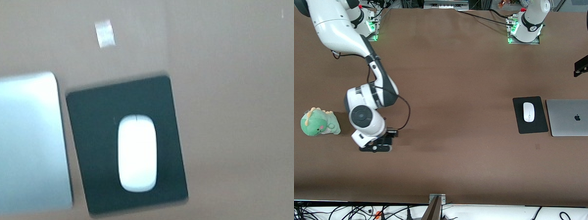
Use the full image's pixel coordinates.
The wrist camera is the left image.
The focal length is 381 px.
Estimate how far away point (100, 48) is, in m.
0.57
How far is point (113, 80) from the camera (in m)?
0.58
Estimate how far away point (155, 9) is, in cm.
56.2
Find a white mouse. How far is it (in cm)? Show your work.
Pixel: (137, 153)
Edges: (137, 116), (137, 192)
Size in the image = 192 - 116 = 76 px
Real size: about 12.1 cm
Depth = focal length * real size / size in the image = 381 * 12.1 / 76 = 60.7 cm
